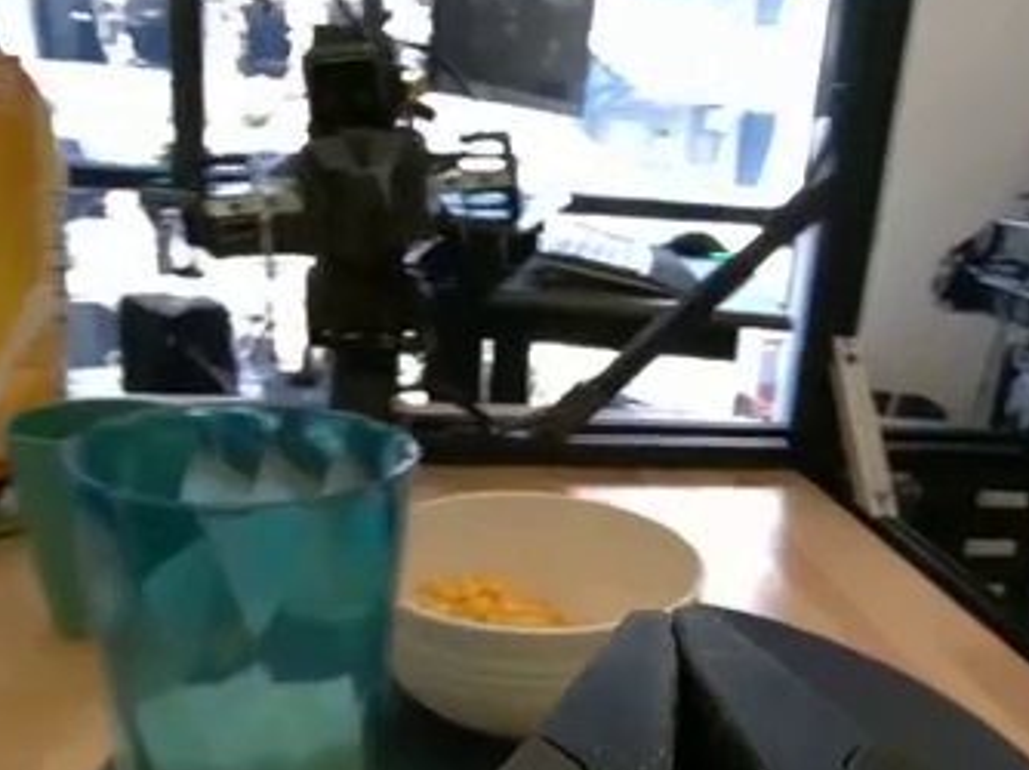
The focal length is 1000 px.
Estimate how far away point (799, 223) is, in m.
0.753
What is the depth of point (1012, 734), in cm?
46.0
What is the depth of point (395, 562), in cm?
26.2
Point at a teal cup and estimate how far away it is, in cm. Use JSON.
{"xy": [223, 694], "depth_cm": 23.7}
